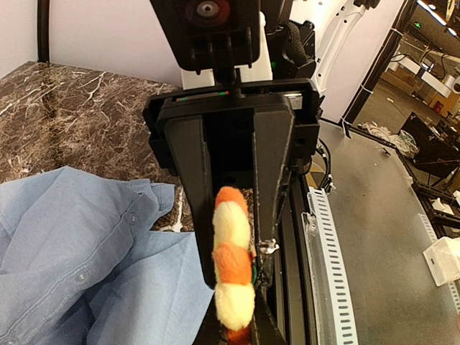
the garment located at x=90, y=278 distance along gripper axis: 5.4 centimetres
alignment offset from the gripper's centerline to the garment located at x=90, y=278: left: 11.3 centimetres, down: 6.0 centimetres
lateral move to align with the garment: left: 11.3 centimetres
